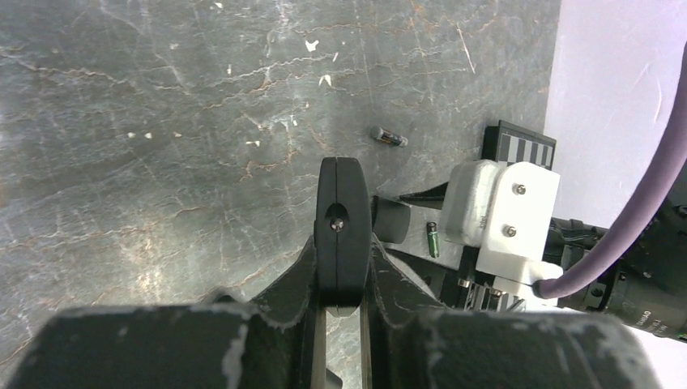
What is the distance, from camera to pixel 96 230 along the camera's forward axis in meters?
0.156

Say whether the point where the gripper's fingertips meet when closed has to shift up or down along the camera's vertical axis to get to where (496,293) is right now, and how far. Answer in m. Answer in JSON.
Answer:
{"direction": "down", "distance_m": 0.039}

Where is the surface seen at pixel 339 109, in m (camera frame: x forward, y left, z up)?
(0.256, 0.007, 0.063)

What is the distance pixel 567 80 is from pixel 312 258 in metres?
0.739

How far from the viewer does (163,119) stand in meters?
0.170

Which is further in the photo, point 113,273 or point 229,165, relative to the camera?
point 229,165

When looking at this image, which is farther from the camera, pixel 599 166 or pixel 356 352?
pixel 599 166

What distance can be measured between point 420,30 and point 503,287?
24.5 cm

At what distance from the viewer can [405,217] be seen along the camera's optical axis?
343 millimetres

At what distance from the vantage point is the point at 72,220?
0.490 feet

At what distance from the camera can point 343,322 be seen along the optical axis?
30.0cm

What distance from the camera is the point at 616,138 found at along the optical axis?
0.625 meters

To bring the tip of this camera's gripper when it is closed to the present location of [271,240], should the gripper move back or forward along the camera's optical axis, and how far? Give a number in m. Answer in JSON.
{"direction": "forward", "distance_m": 0.081}

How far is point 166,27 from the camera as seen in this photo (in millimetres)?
165

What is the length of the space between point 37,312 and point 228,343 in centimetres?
16.8

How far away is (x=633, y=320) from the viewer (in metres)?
0.202

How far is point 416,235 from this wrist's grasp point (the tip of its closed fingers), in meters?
0.233

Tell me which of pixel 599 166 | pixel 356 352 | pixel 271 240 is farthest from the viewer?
pixel 599 166

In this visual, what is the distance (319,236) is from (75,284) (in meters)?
0.131

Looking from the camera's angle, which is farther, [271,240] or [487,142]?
[487,142]

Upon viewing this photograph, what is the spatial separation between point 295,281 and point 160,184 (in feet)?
0.385

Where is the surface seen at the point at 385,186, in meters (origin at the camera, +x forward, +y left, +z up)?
(0.314, -0.032, 0.008)

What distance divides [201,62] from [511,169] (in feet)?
0.529

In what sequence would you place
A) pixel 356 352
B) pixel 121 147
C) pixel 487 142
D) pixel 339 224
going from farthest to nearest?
pixel 487 142, pixel 356 352, pixel 121 147, pixel 339 224

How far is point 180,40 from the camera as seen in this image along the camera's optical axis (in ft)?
0.557

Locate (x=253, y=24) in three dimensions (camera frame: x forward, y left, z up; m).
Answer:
(0.197, 0.054, 0.097)

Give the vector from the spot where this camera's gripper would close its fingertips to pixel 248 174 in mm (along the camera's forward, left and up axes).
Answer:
(60, 58, 31)
